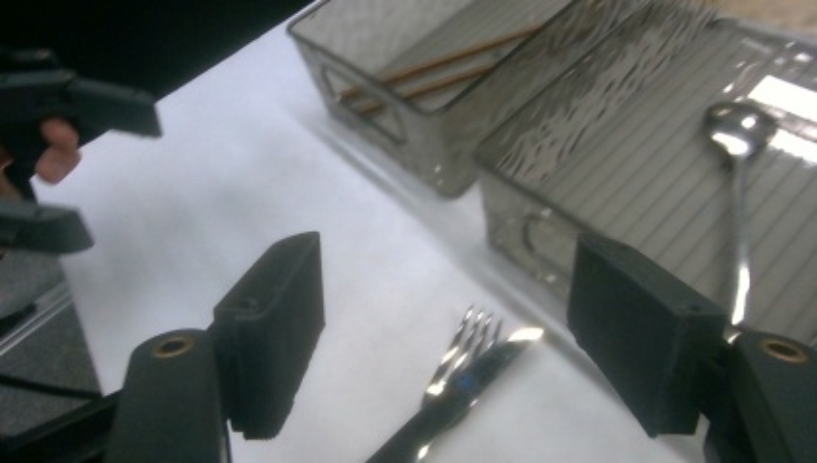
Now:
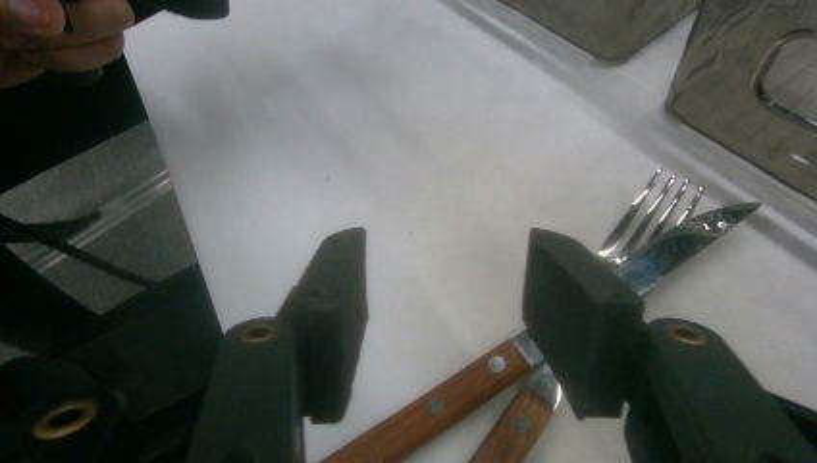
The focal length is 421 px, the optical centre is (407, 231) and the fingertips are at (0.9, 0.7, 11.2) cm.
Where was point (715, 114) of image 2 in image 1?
[516, 252]
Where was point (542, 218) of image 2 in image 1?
[394, 348]
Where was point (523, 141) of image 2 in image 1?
[381, 274]
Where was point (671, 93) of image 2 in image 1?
[489, 228]
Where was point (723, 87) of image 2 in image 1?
[511, 235]
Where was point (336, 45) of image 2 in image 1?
[230, 183]
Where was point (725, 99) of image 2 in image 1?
[516, 243]
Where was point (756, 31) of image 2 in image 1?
[511, 203]
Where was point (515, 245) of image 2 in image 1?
[375, 374]
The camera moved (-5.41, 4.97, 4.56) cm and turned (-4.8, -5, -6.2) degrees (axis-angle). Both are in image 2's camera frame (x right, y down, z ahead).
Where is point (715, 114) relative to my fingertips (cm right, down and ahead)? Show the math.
Same point in image 1: (516, 252)
Lens distortion: small
Without the rotation = (516, 252) rotated by (4.8, 5, 6.2) degrees = (555, 231)
Parallax in x = 555 - 715 = -160 px
Pixels from centre = 555 - 407 = 148 px
Depth = (focal length * move right - pixels from centre * move ahead) / parallax = (421 * (-5.41) - 148 * 4.56) / (-160) = (-2277.61 - 674.88) / (-160) = -2952.49 / (-160) = 18.5 cm
Right of the camera: about 13.7 cm
Down from the camera: about -5.2 cm
Offset = (right, down, depth) - fingertips = (13.7, -5.2, 18.5) - (0.9, 0.7, 11.2) = (12.8, -5.9, 7.3) cm
Between the fingers? no
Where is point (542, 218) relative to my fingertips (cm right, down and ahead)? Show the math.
Same point in image 1: (394, 348)
Lens distortion: small
Without the rotation = (394, 348) rotated by (4.8, 5, 6.2) degrees = (420, 311)
Parallax in x = 420 - 542 = -122 px
Pixels from centre = 420 - 407 = 13 px
Depth = (focal length * move right - pixels from centre * move ahead) / parallax = (421 * (-5.41) - 13 * 4.56) / (-122) = (-2277.61 - 59.28) / (-122) = -2336.89 / (-122) = 19.2 cm
Right of the camera = (x - centre x) * depth / focal length = (542 - 407) * 19.2 / 421 = 6.2 cm
Down from the camera = (y - centre y) * depth / focal length = (218 - 231) * 19.2 / 421 = -0.6 cm
Offset = (right, down, depth) - fingertips = (6.2, -0.6, 19.2) - (0.9, 0.7, 11.2) = (5.3, -1.3, 8.0) cm
Between the fingers? no
